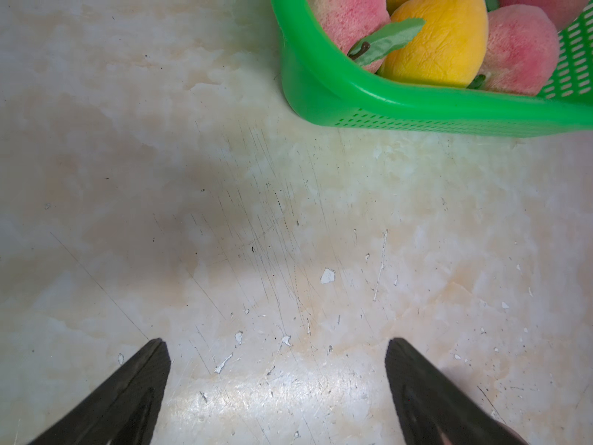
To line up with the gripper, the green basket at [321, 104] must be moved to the left in this image.
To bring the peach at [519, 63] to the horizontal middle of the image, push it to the left.
